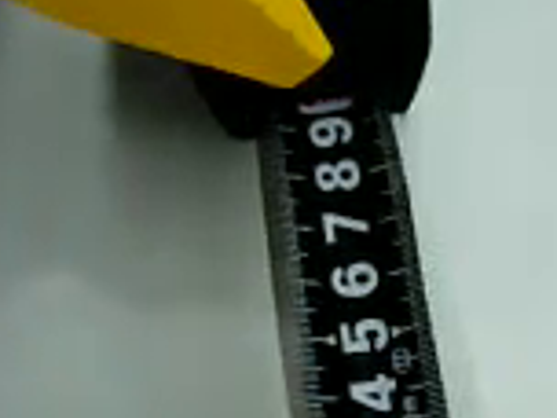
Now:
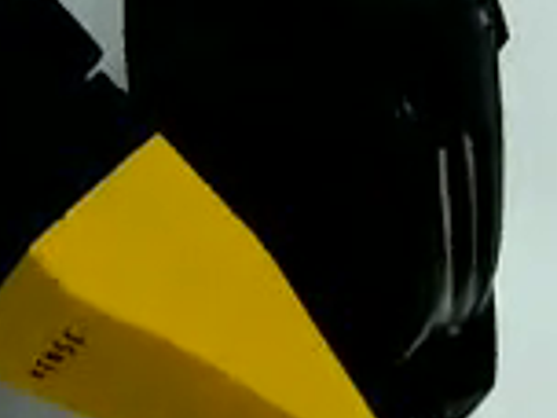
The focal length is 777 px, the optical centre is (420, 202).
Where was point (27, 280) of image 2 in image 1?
out of view
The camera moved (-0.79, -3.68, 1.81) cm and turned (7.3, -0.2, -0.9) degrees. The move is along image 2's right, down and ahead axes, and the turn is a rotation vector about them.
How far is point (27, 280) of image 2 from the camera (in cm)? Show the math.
In image 1: out of view, so can't triangulate
Depth ≈ 6.8 cm
